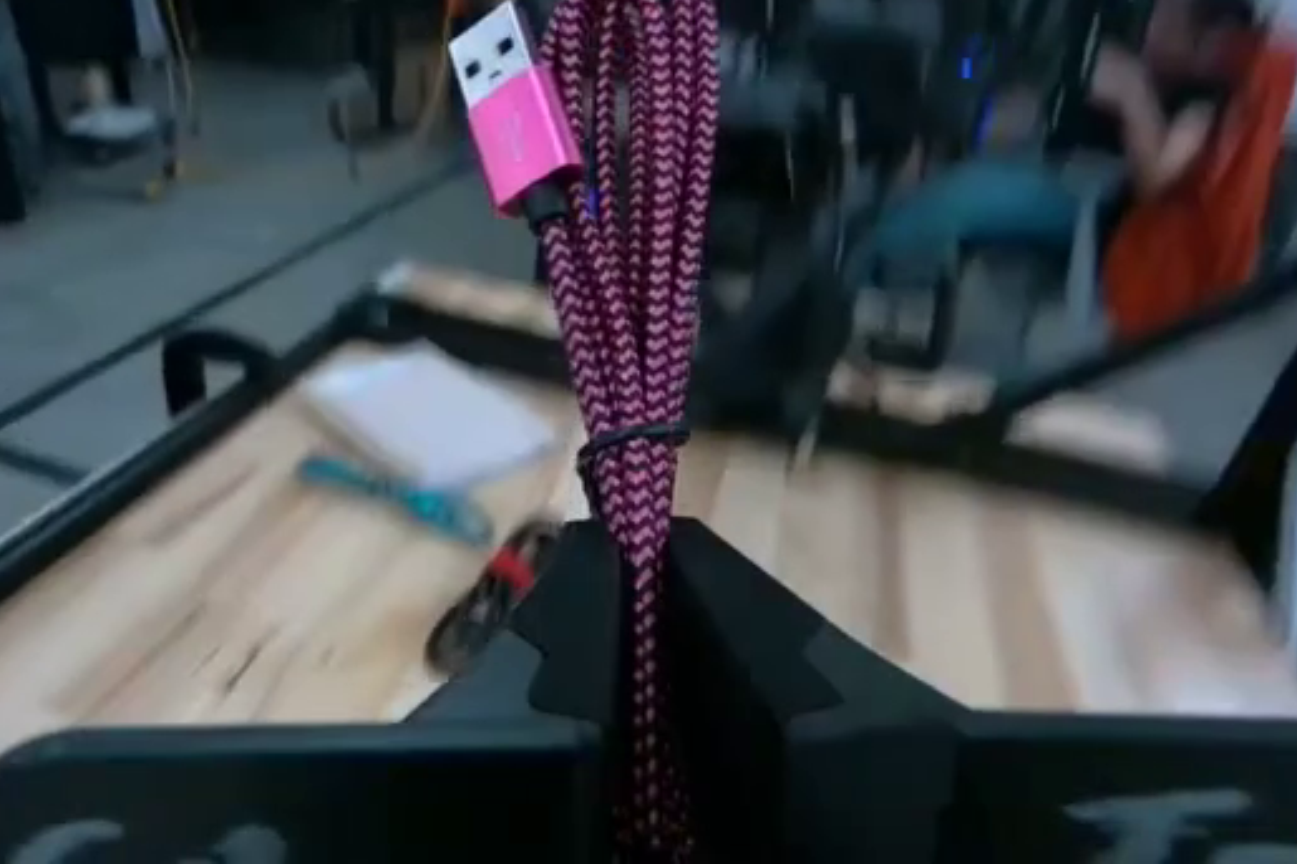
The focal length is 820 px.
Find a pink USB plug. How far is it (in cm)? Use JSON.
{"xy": [512, 114], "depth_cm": 10.7}
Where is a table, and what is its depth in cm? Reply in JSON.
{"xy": [877, 550], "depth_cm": 56.6}
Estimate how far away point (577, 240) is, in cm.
10.6
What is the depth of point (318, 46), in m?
5.189
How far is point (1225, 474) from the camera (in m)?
0.606
